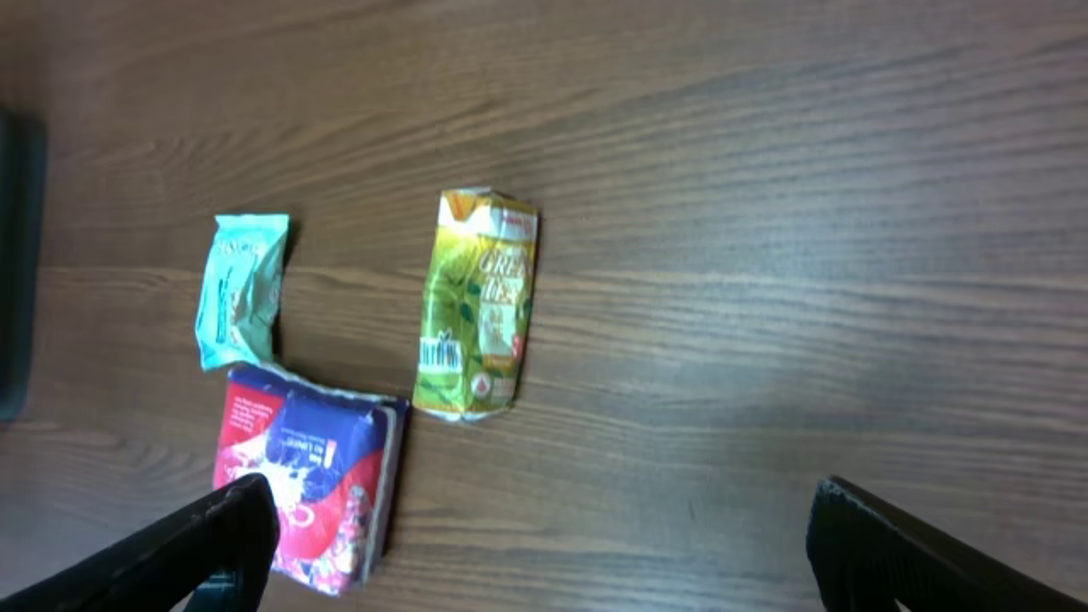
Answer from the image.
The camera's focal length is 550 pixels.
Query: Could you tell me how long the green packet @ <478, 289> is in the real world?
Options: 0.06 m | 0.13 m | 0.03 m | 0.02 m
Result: 0.13 m
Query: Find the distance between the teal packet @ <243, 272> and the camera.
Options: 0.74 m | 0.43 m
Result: 0.43 m
